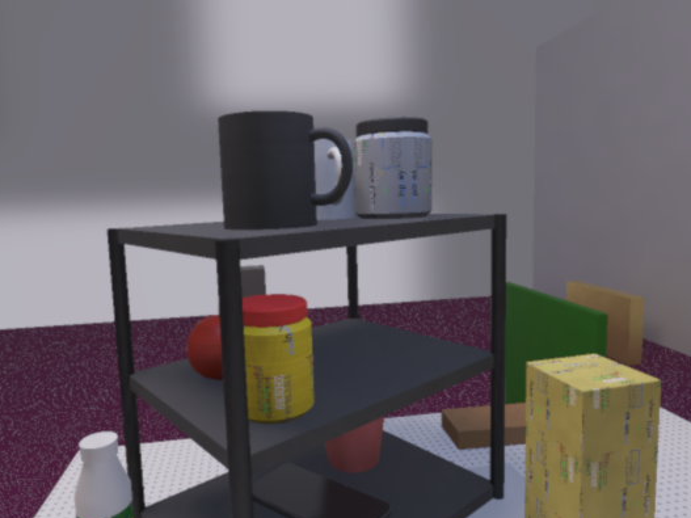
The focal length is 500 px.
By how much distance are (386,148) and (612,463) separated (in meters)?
0.333

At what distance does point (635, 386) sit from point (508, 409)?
37.7 centimetres

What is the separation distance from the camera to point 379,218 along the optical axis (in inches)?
20.37

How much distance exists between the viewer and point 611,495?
40.2 cm

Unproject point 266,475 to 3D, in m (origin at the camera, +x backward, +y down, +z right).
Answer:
(-0.589, 0.255, -0.094)

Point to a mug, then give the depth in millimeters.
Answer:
(274, 169), 403 millimeters

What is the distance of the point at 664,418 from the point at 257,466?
27.17 inches

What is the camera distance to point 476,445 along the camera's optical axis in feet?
2.274

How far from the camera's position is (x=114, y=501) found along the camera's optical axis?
419mm

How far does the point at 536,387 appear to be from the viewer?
0.436 metres

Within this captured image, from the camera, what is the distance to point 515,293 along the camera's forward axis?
2.050 metres

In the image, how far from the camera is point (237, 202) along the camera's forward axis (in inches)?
16.19

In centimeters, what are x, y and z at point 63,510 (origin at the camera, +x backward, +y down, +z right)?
(-56.8, 29.1, -32.6)

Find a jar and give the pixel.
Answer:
(278, 357)

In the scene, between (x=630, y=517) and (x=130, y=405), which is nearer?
(x=630, y=517)

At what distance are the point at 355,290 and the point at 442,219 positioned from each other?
0.892 feet

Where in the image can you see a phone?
(321, 505)

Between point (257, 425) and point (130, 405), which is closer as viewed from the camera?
point (257, 425)

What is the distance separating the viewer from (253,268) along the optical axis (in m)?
2.436
